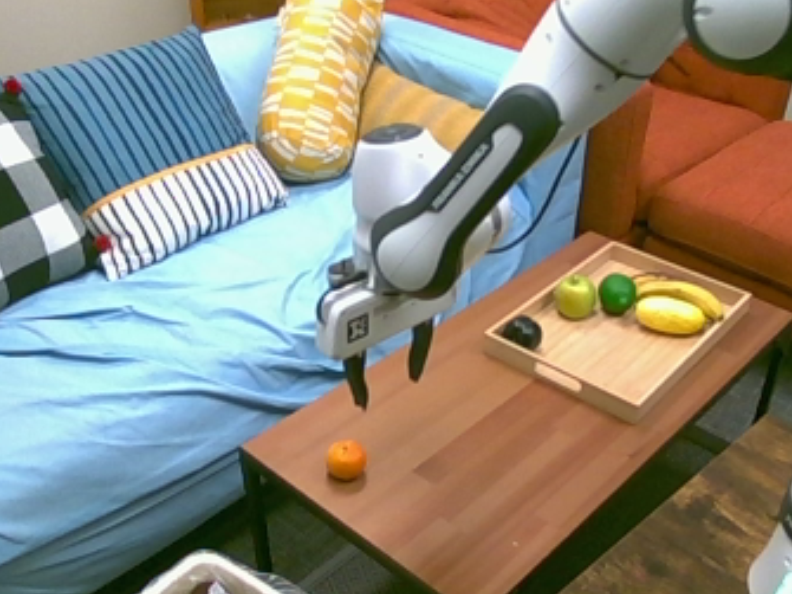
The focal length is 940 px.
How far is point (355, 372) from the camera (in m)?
1.135
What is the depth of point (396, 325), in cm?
112.4
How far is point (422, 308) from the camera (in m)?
1.144
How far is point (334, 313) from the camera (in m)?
1.051
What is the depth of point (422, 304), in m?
1.141
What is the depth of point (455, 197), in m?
0.873
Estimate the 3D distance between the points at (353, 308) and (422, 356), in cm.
16.7
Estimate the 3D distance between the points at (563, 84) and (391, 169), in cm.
23.9
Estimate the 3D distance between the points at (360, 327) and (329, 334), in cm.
3.9
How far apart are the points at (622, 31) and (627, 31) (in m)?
0.004
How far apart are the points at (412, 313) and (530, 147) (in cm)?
35.4
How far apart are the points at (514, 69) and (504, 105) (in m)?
0.038
